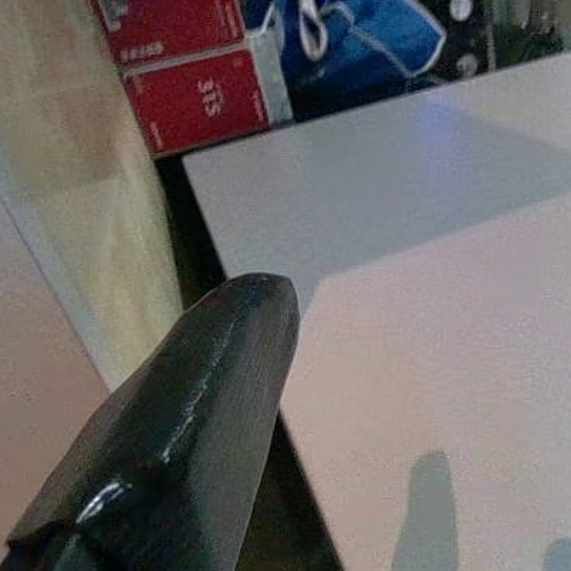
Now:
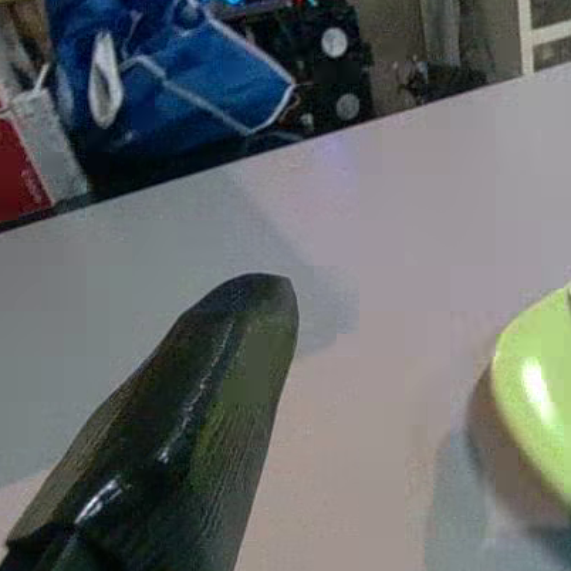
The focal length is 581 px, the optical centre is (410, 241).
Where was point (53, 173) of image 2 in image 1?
[272, 99]
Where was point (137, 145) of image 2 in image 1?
[326, 80]
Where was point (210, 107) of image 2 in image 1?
[384, 51]
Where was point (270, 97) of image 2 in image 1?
[427, 46]
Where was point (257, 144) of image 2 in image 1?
[414, 85]
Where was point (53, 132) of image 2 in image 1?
[274, 64]
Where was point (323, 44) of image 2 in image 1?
[450, 9]
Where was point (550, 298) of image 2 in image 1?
out of view
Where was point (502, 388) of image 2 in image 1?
out of view
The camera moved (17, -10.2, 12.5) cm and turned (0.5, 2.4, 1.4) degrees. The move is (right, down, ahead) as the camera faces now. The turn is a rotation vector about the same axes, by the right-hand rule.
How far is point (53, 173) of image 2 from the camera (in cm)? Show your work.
Same point in image 1: (272, 99)
Lens distortion: small
With the camera's turn undone = (272, 99) rotated by (-0.5, -2.4, -1.4) degrees = (243, 107)
Disparity in x = 243 − 53 = 190 px
Pixels from centre = 243 − 410 = -167 px
Depth = (focal length × move right − pixels from centre × move ahead) / disparity = (581 × 17 − (-167) × 12.5) / 190 = (9877 − (-2087.5)) / 190 = 11964.5 / 190 = 63.0 cm
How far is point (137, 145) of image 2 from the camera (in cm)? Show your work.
Same point in image 1: (326, 80)
Lens distortion: small
With the camera's turn undone = (326, 80) rotated by (-0.5, -2.4, -1.4) degrees = (297, 87)
Disparity in x = 297 − 137 = 160 px
Pixels from centre = 297 − 410 = -113 px
Depth = (focal length × move right − pixels from centre × move ahead) / disparity = (581 × 17 − (-113) × 12.5) / 160 = (9877 − (-1412.5)) / 160 = 11289.5 / 160 = 70.6 cm
